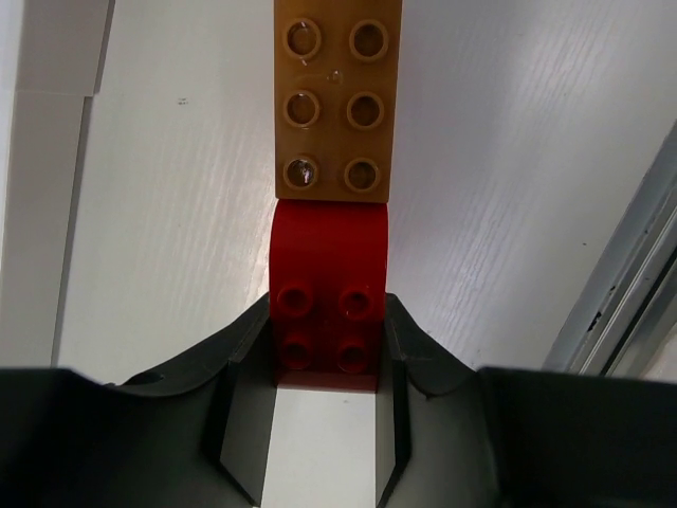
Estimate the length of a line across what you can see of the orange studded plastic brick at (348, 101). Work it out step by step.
Actual span ≈ 3.1 cm
Edges: (275, 101), (395, 101)
Apparent span = 395 − 275 = 120 px
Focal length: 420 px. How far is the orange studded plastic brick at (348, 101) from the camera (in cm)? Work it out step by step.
Depth = focal length × actual span ÷ apparent span = 420 × 3.1 ÷ 120 = 10.8 cm
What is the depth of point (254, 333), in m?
0.103
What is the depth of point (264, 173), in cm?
17.9
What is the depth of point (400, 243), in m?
0.187
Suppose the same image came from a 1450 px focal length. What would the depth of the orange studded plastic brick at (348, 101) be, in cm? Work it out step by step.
Depth = focal length × actual span ÷ apparent span = 1450 × 3.1 ÷ 120 = 37.5 cm
